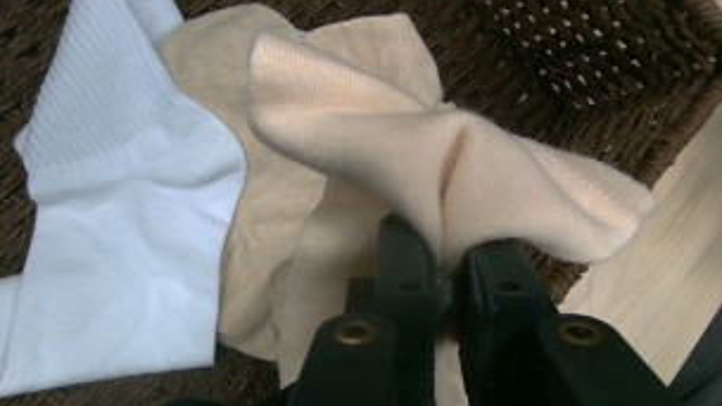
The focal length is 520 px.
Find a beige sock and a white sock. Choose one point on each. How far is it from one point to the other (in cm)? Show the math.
Beige sock: pixel (205, 48), depth ≈ 22.1 cm
White sock: pixel (131, 157), depth ≈ 22.2 cm
Difference across the image ≈ 5.7 cm
Depth difference = 22.2 - 22.1 = 0.1 cm
Distance = √(difference across the image² + depth difference²) = √(5.7² + 0.1²) = 5.7 cm
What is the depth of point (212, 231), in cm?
23.1
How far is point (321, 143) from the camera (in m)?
0.089
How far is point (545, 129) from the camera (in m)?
0.313
